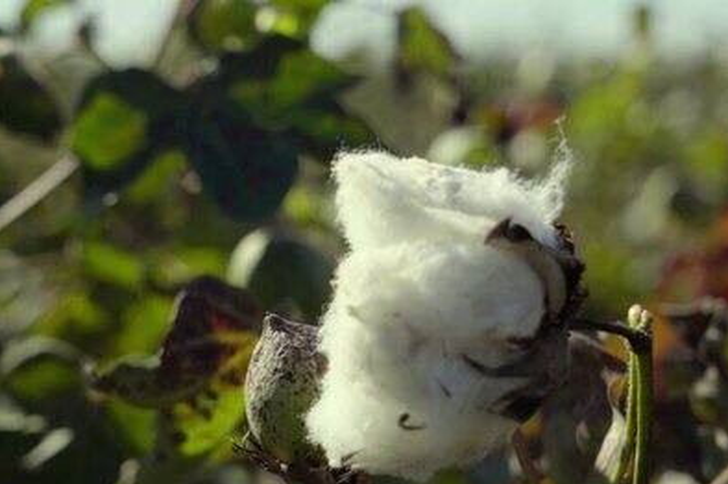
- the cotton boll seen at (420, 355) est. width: 5.7cm.
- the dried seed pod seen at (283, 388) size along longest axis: 3.5cm.
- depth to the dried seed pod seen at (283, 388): 55.8cm.
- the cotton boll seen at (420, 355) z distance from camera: 50.1cm.
